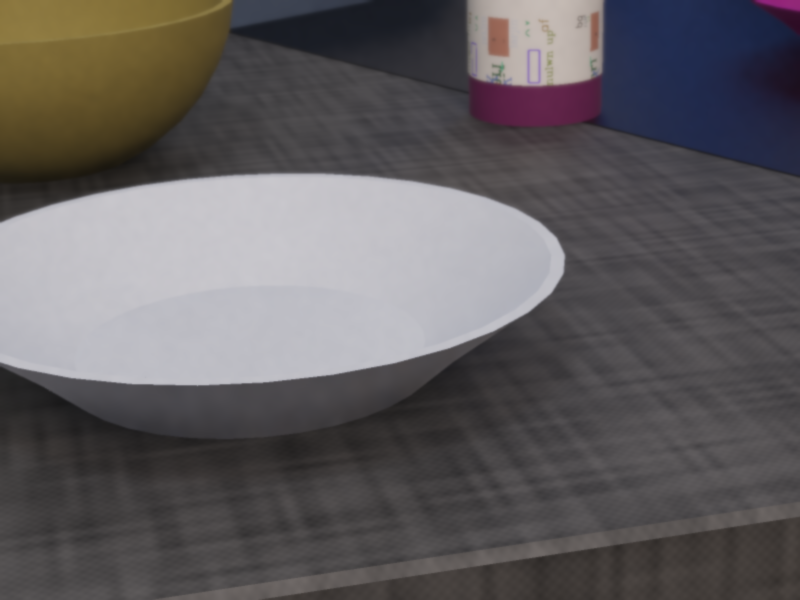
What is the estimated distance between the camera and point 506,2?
56.3 centimetres

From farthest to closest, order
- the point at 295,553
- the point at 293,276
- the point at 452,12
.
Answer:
the point at 452,12 > the point at 293,276 > the point at 295,553

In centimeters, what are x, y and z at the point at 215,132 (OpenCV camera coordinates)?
(-6.7, -6.1, 58.3)

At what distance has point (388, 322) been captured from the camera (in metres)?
0.385

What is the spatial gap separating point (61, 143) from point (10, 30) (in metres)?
0.116

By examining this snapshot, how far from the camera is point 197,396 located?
1.006 feet

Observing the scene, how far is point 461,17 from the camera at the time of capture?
784 mm

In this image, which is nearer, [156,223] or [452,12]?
[156,223]

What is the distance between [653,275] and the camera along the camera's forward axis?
1.390 feet

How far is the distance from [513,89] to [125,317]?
22.4 cm

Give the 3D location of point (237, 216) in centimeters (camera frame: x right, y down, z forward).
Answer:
(-4.3, -2.2, 42.6)

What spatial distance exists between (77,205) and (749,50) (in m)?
0.372

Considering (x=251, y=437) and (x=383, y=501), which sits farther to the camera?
(x=251, y=437)

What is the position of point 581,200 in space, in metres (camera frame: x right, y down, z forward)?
(0.055, -0.030, 0.490)

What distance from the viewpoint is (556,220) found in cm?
47.1

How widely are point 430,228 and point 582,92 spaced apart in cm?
18.5

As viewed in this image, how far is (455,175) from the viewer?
52.0cm

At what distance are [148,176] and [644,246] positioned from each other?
0.571 feet

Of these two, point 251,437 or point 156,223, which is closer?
point 251,437

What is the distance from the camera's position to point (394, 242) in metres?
0.412

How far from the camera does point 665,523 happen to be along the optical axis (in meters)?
0.295

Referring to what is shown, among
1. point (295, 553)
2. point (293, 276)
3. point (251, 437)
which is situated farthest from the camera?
point (293, 276)

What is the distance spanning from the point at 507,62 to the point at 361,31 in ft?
0.655
